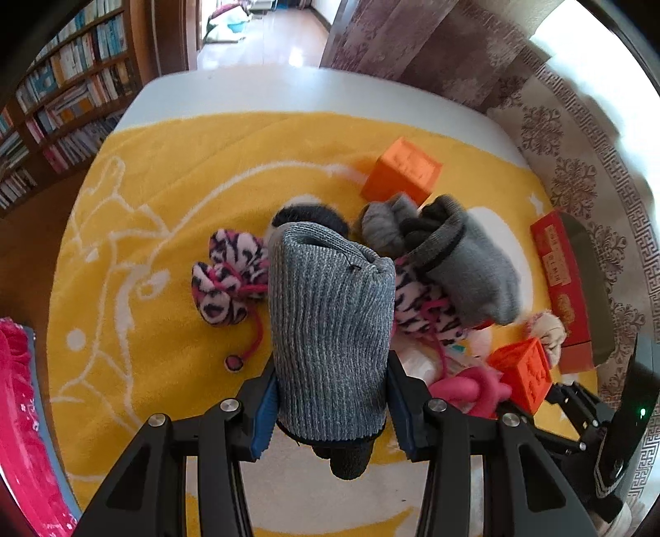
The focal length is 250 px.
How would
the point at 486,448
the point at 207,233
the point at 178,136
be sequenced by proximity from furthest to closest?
the point at 178,136
the point at 207,233
the point at 486,448

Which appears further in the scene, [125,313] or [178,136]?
[178,136]

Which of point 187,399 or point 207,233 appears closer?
point 187,399

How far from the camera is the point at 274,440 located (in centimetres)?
15.2

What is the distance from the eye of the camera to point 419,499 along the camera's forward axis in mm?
156

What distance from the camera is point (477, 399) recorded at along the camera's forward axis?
0.456ft

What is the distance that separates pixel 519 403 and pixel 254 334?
220 mm

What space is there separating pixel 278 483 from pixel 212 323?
12.4cm

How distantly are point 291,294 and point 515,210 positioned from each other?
0.392 metres

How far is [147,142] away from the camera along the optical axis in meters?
0.194

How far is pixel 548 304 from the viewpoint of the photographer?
0.884ft

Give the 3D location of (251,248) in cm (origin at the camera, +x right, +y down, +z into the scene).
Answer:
(-5.2, -2.6, 15.2)

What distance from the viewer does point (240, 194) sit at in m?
0.202

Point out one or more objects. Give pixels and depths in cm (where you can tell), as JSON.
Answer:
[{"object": "grey ribbed sock", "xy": [330, 322], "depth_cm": 9.1}, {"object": "yellow towel", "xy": [165, 215], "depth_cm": 17.8}, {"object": "red box", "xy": [561, 272]}, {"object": "leopard mitten", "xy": [227, 285], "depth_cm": 14.4}]

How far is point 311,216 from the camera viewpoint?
0.524ft

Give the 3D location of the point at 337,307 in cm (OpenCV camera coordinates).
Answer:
(0.1, 0.6, 9.1)

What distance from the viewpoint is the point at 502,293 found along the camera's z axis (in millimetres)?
136

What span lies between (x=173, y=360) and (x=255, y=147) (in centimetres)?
21.1
